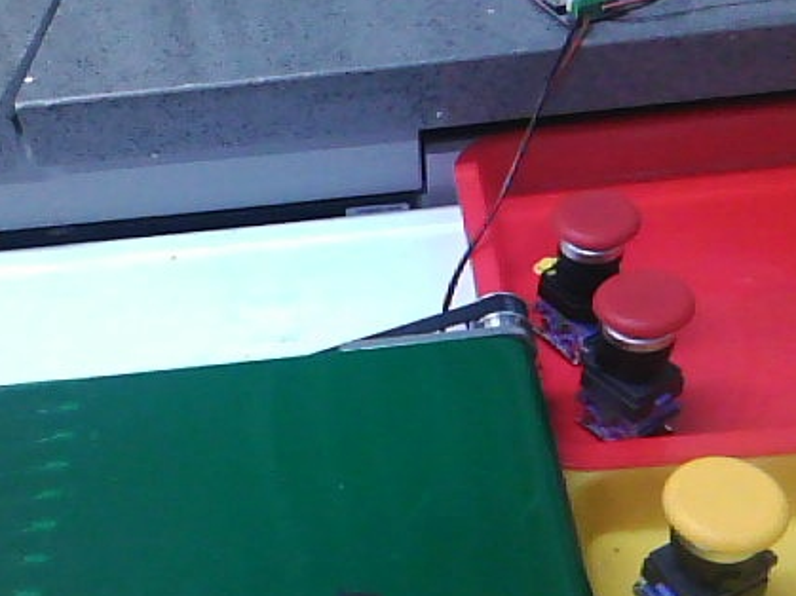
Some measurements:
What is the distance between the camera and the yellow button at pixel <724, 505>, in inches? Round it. 12 inches
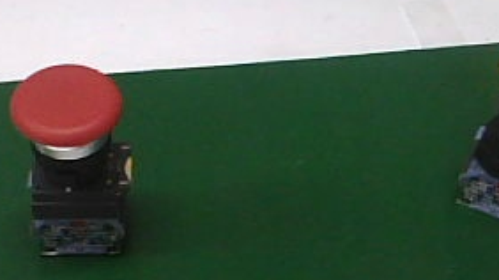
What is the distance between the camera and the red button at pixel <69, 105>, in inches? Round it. 12 inches
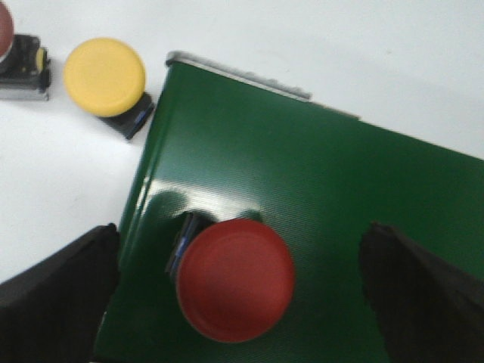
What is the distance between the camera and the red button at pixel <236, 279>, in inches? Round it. 5 inches
